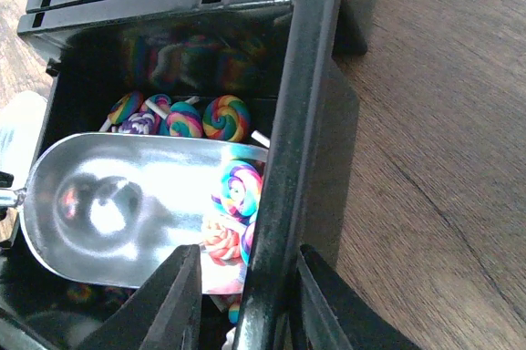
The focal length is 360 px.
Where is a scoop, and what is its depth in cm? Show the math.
Position in the image: (108, 202)
Opposite edges: (98, 283), (110, 133)
Size in the image = √((110 - 98)² + (283 - 133)²) = 150 px
Actual size ≈ 5.7 cm
Distance = focal length · actual size / size in the image = 360 · 5.7 / 150 = 13.7 cm
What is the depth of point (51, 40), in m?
0.148
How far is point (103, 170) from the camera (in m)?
0.141
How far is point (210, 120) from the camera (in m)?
0.169
